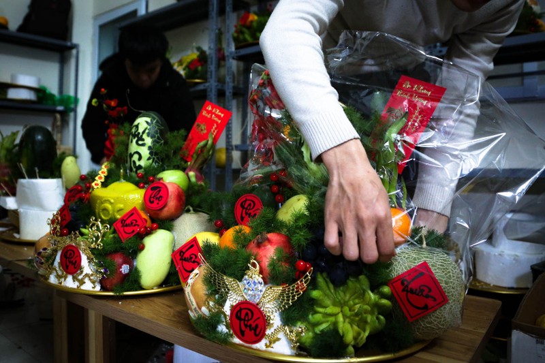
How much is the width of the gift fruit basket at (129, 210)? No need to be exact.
Around 44 centimeters
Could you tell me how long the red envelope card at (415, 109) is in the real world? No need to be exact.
Around 15 centimeters
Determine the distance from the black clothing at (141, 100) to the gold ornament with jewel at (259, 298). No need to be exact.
Around 168 centimeters
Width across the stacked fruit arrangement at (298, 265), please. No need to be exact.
Around 38 centimeters
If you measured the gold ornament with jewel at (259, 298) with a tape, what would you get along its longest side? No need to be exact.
Around 16 centimeters
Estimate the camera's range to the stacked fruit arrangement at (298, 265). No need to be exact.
Around 81 centimeters
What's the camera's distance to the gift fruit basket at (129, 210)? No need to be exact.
Around 110 centimeters
